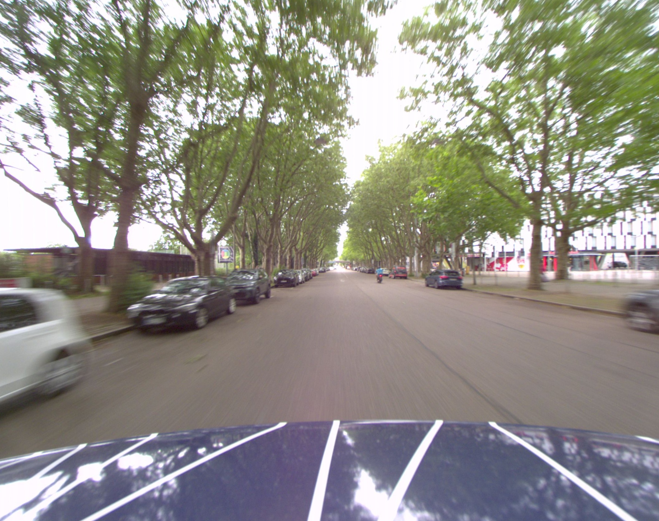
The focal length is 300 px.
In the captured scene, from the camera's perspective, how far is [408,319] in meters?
9.29

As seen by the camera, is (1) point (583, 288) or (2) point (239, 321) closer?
(2) point (239, 321)

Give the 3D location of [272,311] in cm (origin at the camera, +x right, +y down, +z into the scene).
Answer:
(-223, 202, 1200)

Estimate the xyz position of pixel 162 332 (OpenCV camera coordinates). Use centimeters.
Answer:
(-416, 179, 764)

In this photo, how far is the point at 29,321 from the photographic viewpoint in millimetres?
3881

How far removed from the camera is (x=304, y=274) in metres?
33.2

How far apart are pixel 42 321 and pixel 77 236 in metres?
17.4

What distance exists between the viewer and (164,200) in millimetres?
28395

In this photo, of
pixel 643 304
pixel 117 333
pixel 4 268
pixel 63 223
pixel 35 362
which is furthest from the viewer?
pixel 63 223

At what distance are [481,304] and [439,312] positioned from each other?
3.78m

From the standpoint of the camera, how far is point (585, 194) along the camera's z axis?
75.6 feet

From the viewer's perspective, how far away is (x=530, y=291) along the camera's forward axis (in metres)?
16.7

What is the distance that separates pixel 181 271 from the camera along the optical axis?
44.2m

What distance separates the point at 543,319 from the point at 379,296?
28.1ft

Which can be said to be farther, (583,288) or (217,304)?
(583,288)

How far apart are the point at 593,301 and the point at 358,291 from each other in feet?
39.9

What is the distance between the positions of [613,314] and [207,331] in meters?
13.2

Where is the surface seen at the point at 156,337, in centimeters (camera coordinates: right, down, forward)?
(-458, 204, 814)

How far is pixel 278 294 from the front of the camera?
20.0 metres

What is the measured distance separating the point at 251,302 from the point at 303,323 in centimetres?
516

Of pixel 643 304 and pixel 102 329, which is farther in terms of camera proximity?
pixel 102 329

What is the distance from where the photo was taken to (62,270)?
61.0 feet

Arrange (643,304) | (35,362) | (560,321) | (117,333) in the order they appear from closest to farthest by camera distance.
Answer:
(35,362)
(643,304)
(117,333)
(560,321)
